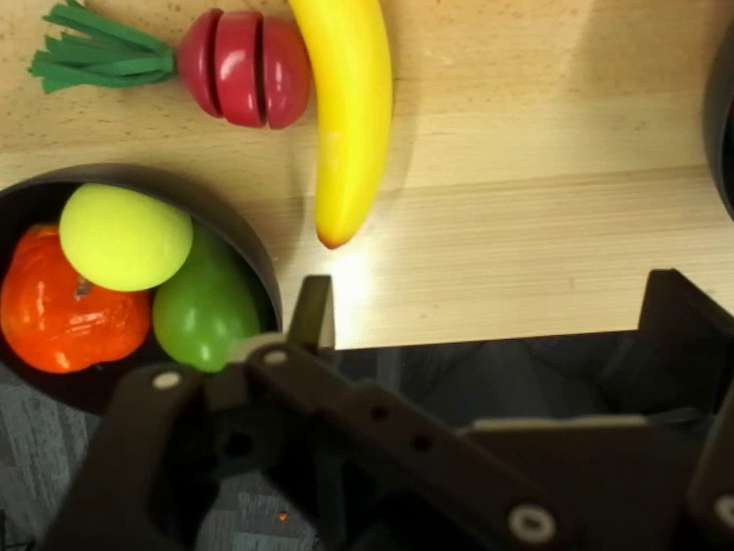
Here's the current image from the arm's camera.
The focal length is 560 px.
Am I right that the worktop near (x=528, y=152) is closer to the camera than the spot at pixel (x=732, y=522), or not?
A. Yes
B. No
B. No
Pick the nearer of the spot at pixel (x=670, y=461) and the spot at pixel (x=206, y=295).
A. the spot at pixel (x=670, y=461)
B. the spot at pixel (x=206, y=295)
A. the spot at pixel (x=670, y=461)
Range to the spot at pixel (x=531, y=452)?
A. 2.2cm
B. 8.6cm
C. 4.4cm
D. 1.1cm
B. 8.6cm
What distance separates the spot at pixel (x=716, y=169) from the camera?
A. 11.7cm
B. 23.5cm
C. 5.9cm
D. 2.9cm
B. 23.5cm
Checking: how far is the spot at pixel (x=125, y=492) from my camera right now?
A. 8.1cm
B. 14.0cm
A. 8.1cm
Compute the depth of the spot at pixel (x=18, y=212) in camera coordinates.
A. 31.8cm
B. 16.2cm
A. 31.8cm
